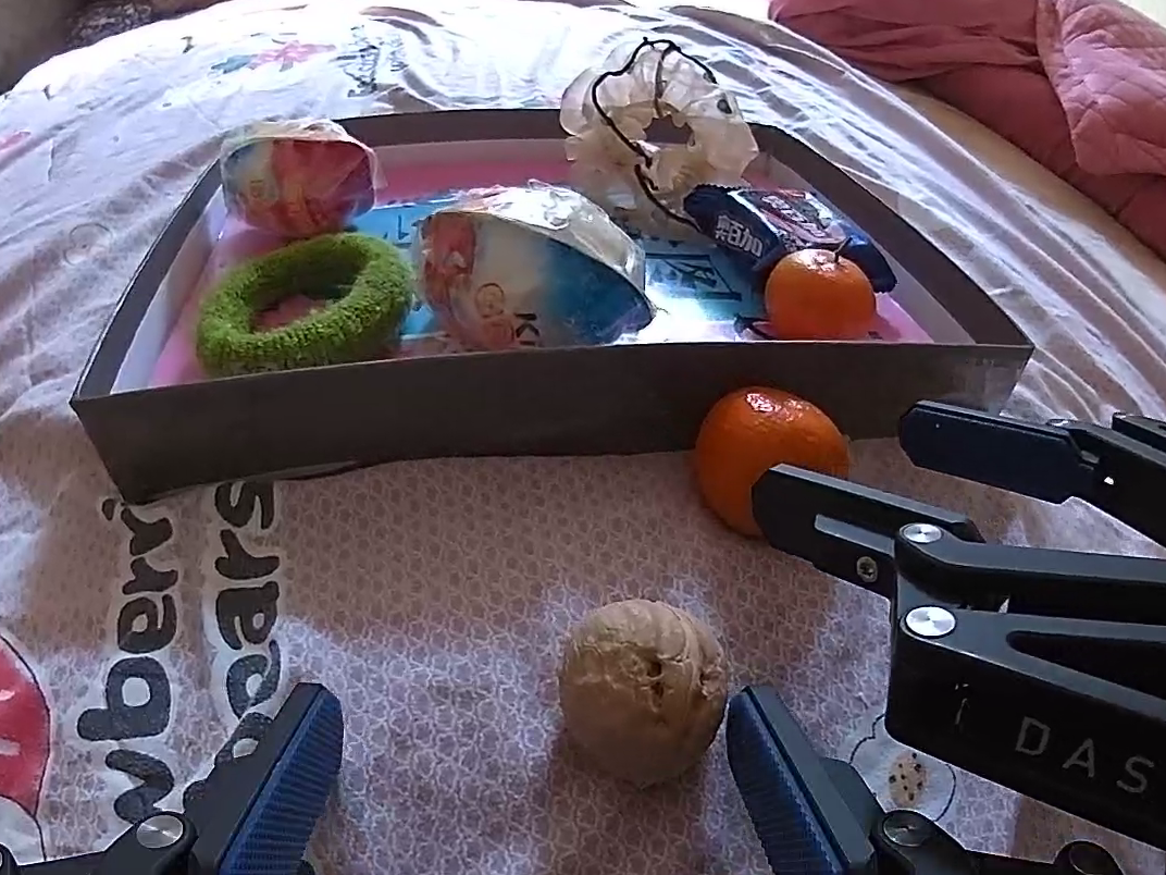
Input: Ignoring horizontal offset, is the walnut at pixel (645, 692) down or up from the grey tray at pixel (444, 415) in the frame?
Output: down
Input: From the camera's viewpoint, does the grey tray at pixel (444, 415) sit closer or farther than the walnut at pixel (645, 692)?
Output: farther
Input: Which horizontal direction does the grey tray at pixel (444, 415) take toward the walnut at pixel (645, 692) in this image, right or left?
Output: right
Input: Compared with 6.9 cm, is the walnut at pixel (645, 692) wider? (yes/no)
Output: no
